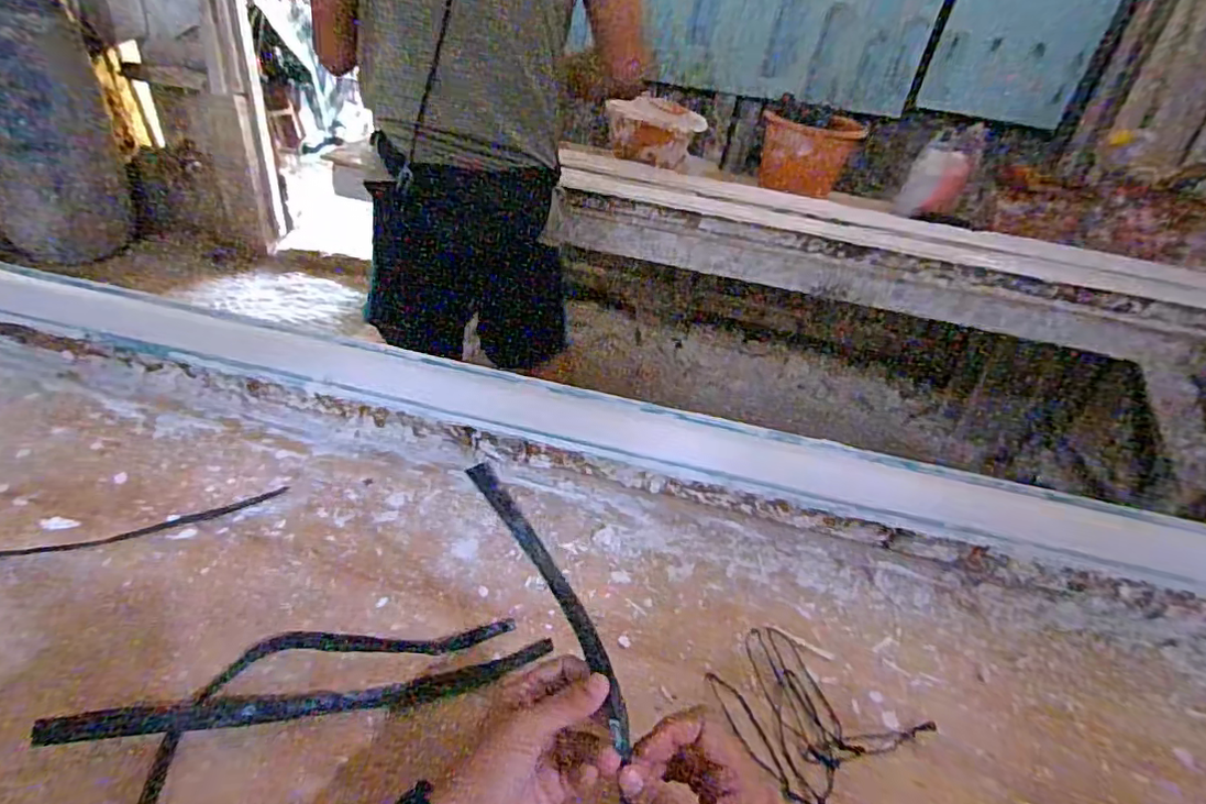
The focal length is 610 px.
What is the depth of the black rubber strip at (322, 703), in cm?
45.0
